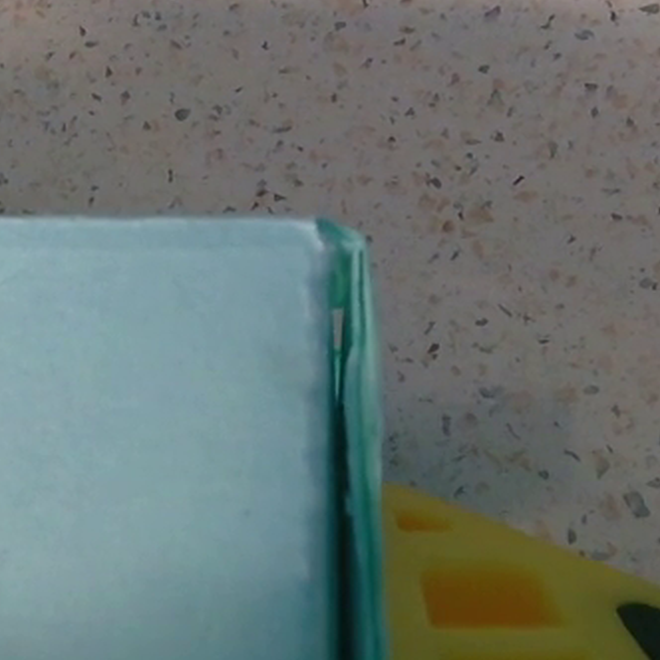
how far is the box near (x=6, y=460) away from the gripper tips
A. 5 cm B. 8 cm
A

